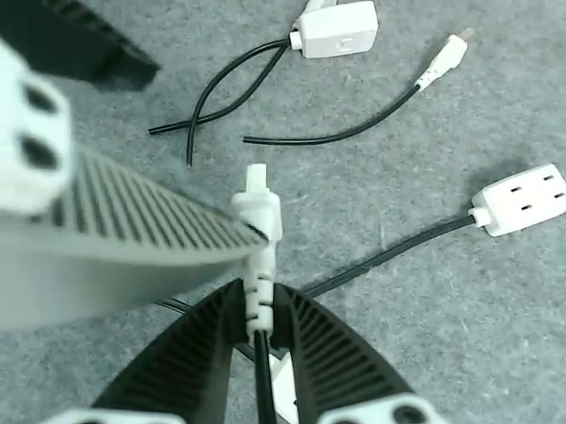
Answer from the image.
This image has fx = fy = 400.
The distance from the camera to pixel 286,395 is 18.9 centimeters.
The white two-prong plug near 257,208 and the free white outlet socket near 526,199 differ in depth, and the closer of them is the white two-prong plug.
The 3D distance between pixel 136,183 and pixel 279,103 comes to 20.8 centimeters.
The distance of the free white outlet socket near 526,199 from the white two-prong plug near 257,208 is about 18.5 centimeters.
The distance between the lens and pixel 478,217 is 23.3 centimeters.
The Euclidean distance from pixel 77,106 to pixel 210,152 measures 9.1 centimeters.
